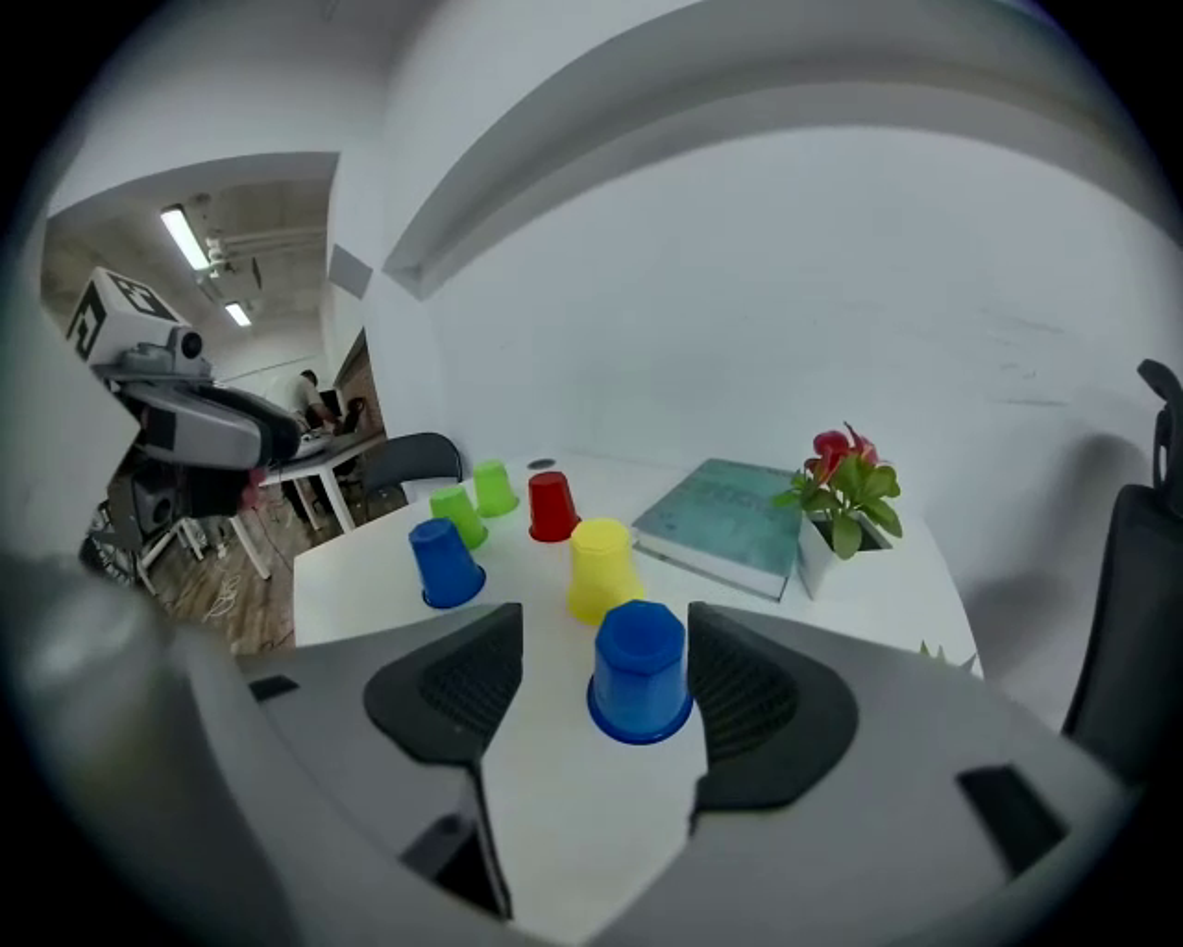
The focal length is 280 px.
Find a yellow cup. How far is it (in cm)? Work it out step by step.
Position in the image: (605, 579)
Edges: (573, 572), (634, 572)
Size in the image = 634 - 573 = 61 px
Actual size ≈ 5.2 cm
Depth = focal length · actual size / size in the image = 280 · 5.2 / 61 = 23.9 cm
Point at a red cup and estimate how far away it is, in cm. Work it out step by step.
Position in the image: (551, 507)
Edges: (554, 472), (554, 541)
Size in the image = 541 - 472 = 69 px
Actual size ≈ 8.7 cm
Depth = focal length · actual size / size in the image = 280 · 8.7 / 69 = 35.3 cm
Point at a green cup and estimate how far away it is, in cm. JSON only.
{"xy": [450, 504], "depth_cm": 32.5}
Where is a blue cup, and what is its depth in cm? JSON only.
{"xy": [450, 574], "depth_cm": 24.9}
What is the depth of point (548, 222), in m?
0.489
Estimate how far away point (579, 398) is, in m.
0.616
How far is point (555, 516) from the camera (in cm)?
34.5
